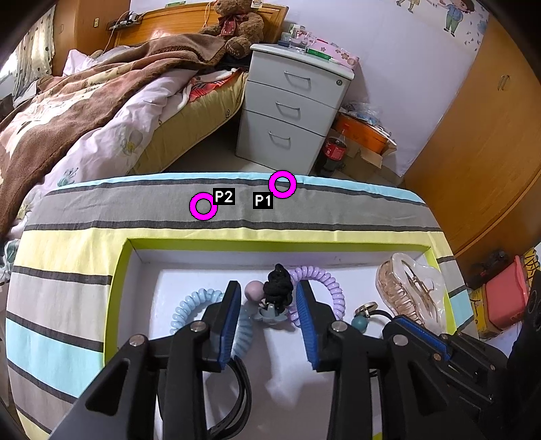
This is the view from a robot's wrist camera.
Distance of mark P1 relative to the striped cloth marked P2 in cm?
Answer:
8.4
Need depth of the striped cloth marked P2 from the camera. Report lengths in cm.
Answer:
17.6
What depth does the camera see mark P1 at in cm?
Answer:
21.1
